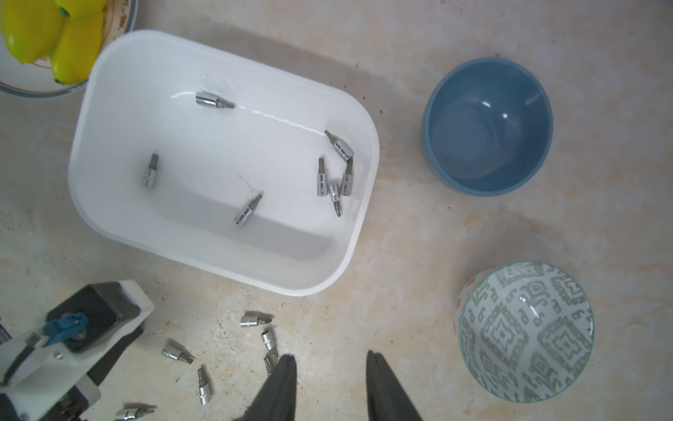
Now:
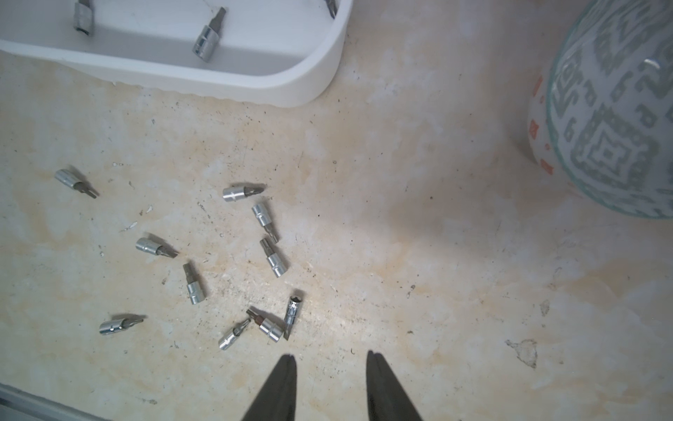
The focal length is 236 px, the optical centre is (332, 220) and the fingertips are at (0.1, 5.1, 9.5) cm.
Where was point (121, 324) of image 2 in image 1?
[135, 414]
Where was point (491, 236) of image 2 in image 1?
[430, 373]
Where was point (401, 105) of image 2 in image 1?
[377, 276]
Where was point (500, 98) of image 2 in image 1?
[441, 282]
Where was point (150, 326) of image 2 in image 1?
[158, 416]
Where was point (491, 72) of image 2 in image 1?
[437, 265]
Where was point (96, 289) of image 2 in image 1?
[116, 380]
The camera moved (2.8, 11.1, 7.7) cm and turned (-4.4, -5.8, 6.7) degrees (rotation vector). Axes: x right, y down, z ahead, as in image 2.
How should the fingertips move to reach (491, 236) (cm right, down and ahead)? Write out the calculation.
Same point in image 1: (430, 373)
Lens distortion: small, but non-square pixels can throw off triangulation
Estimated depth ≈ 18.3 cm
Right of the camera = (x - centre x) * depth / focal length = (491 - 332) * 18.3 / 236 = 12.3 cm
Down from the camera = (y - centre y) * depth / focal length = (236 - 220) * 18.3 / 236 = 1.2 cm
Offset = (right, down, depth) - fingertips = (12.3, 1.2, 18.3) - (0.1, 5.1, 9.5) = (12.2, -3.9, 8.8) cm
Would closing now pinch that exact spot? no
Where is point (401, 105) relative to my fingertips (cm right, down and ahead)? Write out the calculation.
Same point in image 1: (377, 276)
Lens distortion: small, but non-square pixels can throw off triangulation
Estimated depth ≈ 18.0 cm
Right of the camera ≈ 5.3 cm
Down from the camera ≈ -8.2 cm
Offset = (right, down, depth) - fingertips = (5.3, -8.2, 18.0) - (0.1, 5.1, 9.5) = (5.2, -13.3, 8.5) cm
Would closing now pinch that exact spot? no
